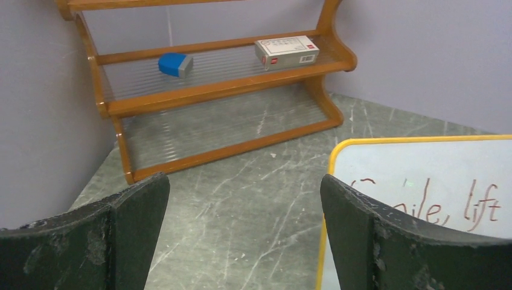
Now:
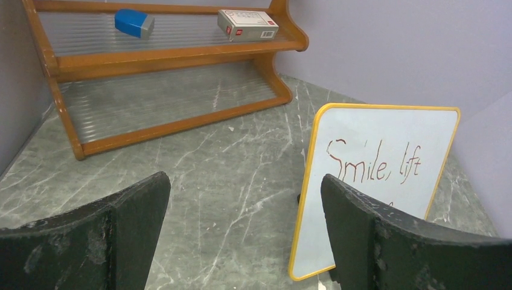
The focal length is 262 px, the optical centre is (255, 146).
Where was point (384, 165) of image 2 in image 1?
[438, 208]
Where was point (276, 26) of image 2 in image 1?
[316, 49]
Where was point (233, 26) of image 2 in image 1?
[267, 56]
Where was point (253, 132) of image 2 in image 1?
[297, 158]
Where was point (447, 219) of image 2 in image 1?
out of view
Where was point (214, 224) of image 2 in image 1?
[243, 255]
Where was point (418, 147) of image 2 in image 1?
[493, 186]
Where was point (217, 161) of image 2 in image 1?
[254, 188]
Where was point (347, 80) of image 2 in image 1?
[415, 95]
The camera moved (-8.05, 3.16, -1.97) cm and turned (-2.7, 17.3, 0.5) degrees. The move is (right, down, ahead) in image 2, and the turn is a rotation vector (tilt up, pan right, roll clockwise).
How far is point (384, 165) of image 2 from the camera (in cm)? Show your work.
Same point in image 1: (438, 208)
Lens distortion: small
Without the rotation = (438, 208) rotated by (2.7, -17.3, -0.5) degrees = (338, 186)
Disparity in x = 338 - 384 = -46 px
Pixels from centre = 338 - 255 = 83 px
Depth = (focal length × move right - pixels from centre × move ahead) / disparity = (262 × (-8.05) - 83 × (-1.97)) / (-46) = (-2109.1 - (-163.51)) / (-46) = -1945.59 / (-46) = 42.3 cm
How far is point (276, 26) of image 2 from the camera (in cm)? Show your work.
Same point in image 1: (316, 49)
Lens distortion: small
Without the rotation = (316, 49) rotated by (2.7, -17.3, -0.5) degrees = (235, 37)
Disparity in x = 235 - 276 = -41 px
Pixels from centre = 235 - 255 = -20 px
Depth = (focal length × move right - pixels from centre × move ahead) / disparity = (262 × (-8.05) - (-20) × (-1.97)) / (-41) = (-2109.1 - 39.4) / (-41) = -2148.5 / (-41) = 52.4 cm
